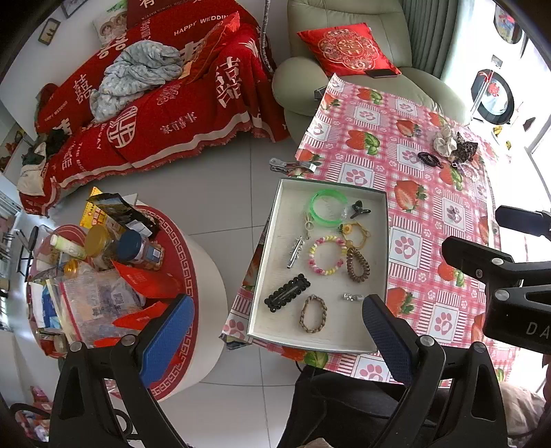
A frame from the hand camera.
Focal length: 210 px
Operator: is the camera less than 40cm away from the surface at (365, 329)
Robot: yes
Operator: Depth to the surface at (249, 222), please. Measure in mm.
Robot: 1032mm, roughly.
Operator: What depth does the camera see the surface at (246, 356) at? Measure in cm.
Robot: 81.5cm from the camera.
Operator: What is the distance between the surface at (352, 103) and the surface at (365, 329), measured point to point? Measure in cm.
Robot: Roughly 59.9cm.
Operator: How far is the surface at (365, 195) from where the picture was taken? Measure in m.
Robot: Looks like 0.386m.
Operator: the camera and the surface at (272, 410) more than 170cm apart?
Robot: no
